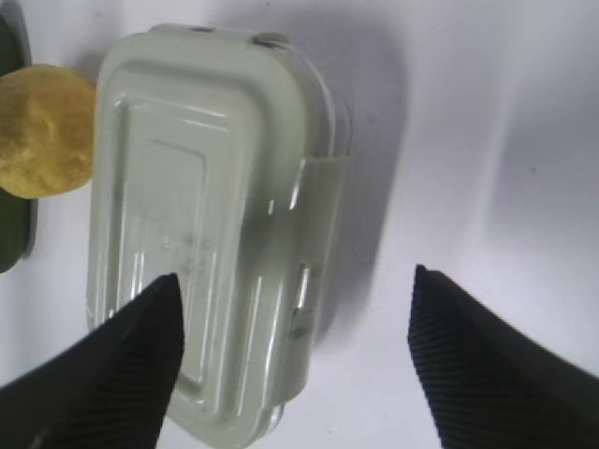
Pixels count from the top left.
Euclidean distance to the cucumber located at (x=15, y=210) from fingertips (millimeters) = 280
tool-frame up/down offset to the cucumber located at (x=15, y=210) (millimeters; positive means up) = -61
